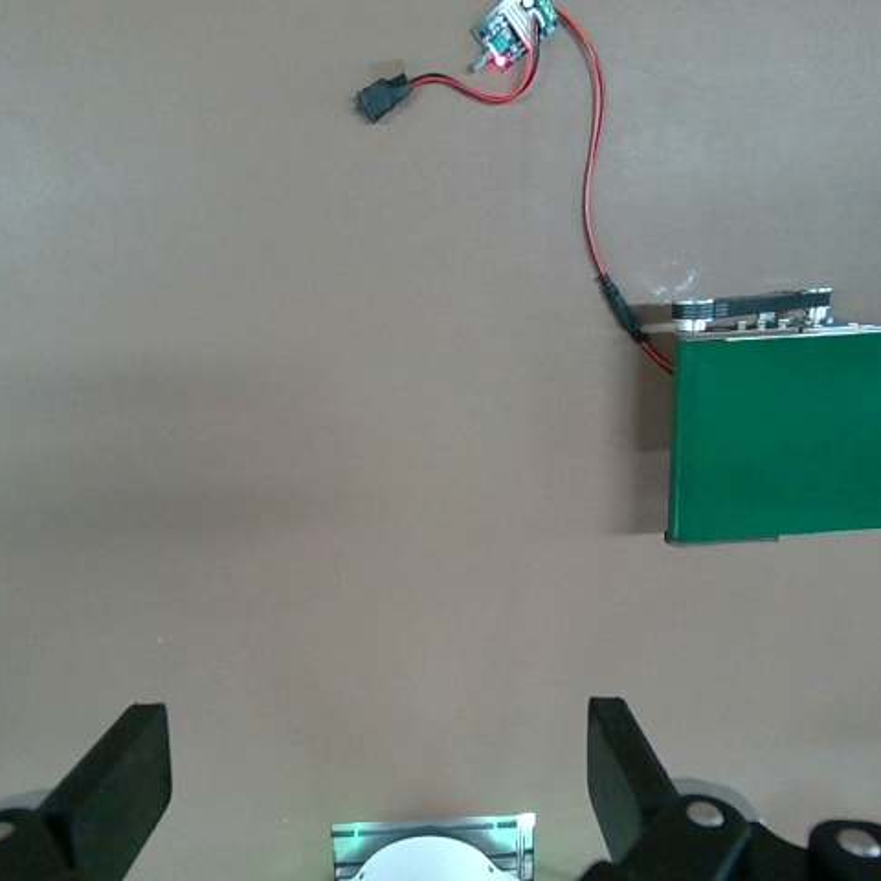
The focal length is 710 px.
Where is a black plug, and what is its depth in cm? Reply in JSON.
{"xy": [382, 96], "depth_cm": 48.4}
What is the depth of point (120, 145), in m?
0.499
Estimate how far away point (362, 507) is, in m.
0.582
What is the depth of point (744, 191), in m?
0.519
